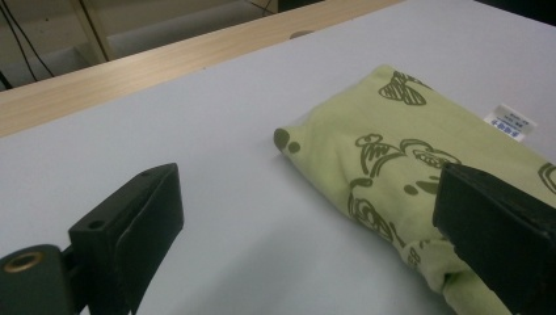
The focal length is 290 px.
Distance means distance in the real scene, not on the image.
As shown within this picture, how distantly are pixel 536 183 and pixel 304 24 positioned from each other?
1.015 ft

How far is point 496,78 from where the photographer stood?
0.267 metres

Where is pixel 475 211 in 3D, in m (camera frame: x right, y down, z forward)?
(0.053, 0.015, 0.076)

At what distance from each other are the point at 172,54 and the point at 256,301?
10.79 inches

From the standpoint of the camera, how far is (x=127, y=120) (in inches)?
8.07

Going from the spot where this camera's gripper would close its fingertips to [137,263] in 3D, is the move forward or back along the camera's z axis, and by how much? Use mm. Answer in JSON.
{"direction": "back", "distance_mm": 45}

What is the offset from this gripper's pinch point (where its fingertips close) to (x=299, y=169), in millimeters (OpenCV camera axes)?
(3, 0, 53)

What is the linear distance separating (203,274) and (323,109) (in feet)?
0.382

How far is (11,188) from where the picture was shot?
0.162m

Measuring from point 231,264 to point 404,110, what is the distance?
147 mm

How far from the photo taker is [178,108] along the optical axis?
216mm

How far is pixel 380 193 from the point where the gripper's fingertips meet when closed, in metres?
0.045

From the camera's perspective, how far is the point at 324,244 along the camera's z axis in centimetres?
14.9

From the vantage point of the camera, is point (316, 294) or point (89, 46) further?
point (89, 46)

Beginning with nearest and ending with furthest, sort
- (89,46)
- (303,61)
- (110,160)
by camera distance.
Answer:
(110,160)
(303,61)
(89,46)

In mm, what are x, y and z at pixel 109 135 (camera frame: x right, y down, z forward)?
(-116, -15, 194)

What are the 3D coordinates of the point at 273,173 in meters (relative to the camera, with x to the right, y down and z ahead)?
(-0.003, 0.010, 0.179)

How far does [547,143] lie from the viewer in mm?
209

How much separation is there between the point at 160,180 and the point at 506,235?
9.1cm

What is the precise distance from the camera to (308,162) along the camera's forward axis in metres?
0.160

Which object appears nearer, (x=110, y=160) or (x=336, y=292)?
(x=336, y=292)

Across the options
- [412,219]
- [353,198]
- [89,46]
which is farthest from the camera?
[89,46]

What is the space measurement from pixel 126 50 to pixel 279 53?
1.545 m

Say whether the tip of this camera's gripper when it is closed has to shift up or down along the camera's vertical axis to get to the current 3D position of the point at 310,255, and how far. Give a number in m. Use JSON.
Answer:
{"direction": "down", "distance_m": 0.042}

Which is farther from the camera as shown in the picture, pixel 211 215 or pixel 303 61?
pixel 303 61

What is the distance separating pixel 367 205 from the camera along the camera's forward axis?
0.137 m

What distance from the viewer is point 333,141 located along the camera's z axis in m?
0.161
